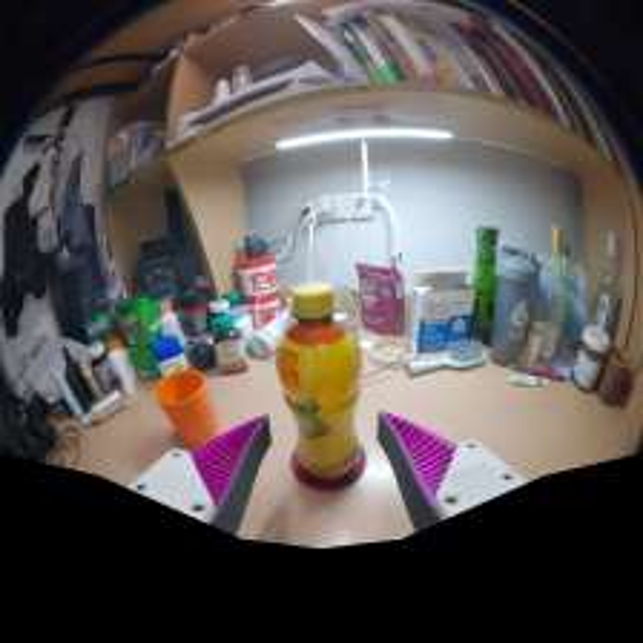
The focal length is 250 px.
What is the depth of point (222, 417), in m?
0.346
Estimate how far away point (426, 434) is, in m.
0.109
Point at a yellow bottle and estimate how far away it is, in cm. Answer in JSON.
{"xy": [317, 360], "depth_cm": 15.1}
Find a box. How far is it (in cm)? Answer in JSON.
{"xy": [443, 299], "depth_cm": 42.8}
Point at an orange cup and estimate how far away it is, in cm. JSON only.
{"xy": [193, 420], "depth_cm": 25.8}
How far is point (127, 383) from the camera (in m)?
0.384
